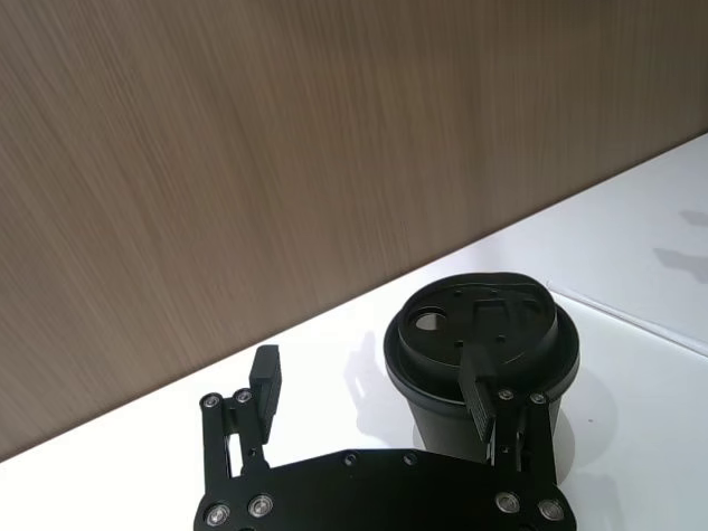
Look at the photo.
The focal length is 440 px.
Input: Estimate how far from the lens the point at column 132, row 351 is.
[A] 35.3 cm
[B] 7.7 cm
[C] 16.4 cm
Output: [A]
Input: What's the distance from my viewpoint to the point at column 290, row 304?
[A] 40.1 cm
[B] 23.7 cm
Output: [A]
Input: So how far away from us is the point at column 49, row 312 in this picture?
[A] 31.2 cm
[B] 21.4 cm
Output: [A]
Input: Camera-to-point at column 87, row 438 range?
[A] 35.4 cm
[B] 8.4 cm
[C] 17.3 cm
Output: [A]
